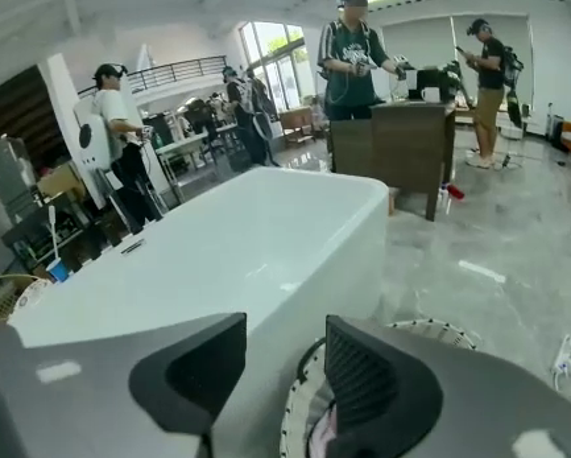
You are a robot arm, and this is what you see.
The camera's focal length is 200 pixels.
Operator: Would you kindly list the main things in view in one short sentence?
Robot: In view are a white bathtub, a round basket, brown desks, several people wearing headgear, a railing, windows and the gripper's dark fingers.
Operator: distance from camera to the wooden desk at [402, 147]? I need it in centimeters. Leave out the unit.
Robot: 110.0
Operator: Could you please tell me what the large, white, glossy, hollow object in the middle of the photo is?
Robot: A bathtub
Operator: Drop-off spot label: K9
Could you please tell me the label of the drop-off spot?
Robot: The drop-off spot is labelled K9.
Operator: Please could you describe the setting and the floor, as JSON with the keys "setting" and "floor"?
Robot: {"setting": "large indoor room with people working", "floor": "shiny grey"}
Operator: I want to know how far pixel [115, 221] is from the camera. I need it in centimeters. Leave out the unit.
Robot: 214.9
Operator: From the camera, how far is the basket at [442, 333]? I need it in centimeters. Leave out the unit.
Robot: 35.6
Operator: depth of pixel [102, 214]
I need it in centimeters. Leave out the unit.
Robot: 208.1
